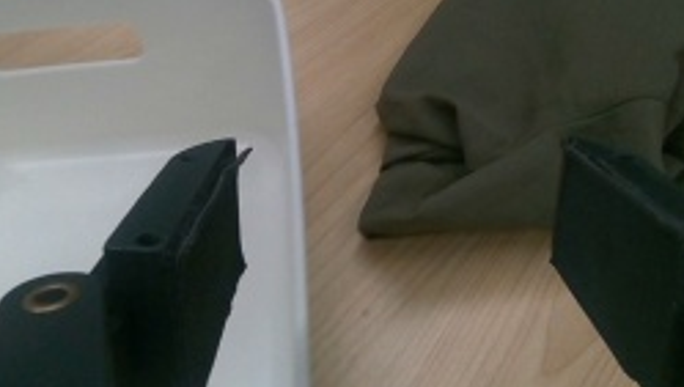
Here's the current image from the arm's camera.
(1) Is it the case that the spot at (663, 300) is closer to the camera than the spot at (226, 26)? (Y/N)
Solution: Y
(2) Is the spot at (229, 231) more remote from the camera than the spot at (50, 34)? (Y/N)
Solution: N
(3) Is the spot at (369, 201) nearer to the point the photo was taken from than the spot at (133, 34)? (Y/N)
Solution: Y
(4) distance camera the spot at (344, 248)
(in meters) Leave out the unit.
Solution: 0.257
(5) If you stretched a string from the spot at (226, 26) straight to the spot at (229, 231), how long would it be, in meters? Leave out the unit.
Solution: 0.164
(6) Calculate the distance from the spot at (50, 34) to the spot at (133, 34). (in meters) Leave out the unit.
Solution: 0.052
